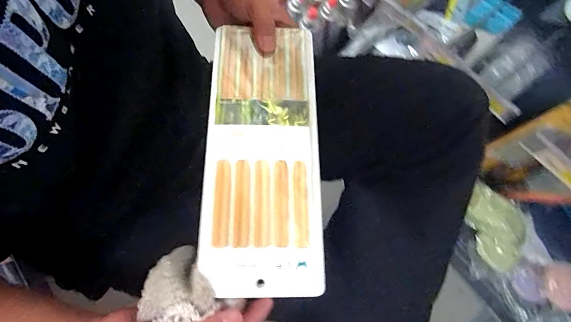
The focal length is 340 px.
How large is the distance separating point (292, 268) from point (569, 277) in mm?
719

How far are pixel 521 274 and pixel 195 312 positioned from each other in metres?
0.779

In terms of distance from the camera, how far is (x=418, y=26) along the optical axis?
58.9 centimetres

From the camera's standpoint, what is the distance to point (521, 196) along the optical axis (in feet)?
2.496

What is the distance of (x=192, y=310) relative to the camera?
26.5 cm

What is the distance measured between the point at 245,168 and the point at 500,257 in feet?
2.426

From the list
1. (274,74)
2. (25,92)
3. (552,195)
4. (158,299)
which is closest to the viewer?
(25,92)

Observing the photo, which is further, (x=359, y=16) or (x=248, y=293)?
(x=359, y=16)

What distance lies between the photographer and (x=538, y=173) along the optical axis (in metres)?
0.699

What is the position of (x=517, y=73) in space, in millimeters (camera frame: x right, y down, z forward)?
(415, -157, 602)

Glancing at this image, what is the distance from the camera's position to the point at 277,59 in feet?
1.200

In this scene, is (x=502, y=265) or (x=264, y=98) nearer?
(x=264, y=98)

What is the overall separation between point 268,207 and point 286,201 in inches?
0.67

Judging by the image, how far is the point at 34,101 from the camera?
0.767 feet

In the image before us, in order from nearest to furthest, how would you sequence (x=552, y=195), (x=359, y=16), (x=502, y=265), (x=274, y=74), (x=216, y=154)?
1. (x=216, y=154)
2. (x=274, y=74)
3. (x=552, y=195)
4. (x=502, y=265)
5. (x=359, y=16)

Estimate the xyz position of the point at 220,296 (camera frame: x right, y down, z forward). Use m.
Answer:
(-0.056, 0.116, 0.288)

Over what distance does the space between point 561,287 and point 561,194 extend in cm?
20.7

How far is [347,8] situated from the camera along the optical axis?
0.910 meters

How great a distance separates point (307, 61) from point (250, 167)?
13.6cm

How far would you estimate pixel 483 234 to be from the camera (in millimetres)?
803

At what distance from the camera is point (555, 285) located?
711mm

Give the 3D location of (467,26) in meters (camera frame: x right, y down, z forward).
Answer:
(0.347, -0.257, 0.641)

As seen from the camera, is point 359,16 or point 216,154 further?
point 359,16
